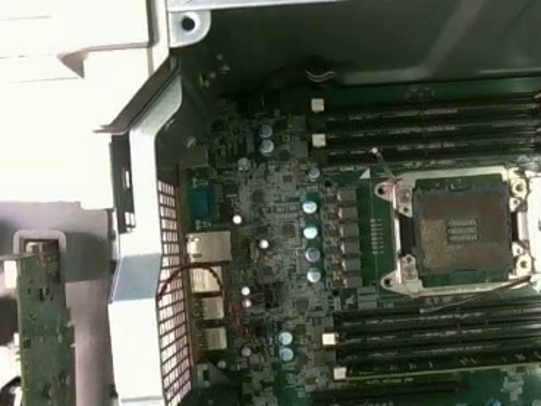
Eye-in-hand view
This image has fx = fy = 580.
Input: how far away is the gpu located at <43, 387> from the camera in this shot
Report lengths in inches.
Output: 12.3 inches.
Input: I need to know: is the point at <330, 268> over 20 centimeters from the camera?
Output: Yep.
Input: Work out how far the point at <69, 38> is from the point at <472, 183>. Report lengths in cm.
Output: 23.6 centimeters.
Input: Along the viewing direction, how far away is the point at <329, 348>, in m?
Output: 0.336 meters.
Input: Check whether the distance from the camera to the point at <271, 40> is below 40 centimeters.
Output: Yep.
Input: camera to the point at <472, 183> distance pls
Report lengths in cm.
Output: 34.4 centimeters.
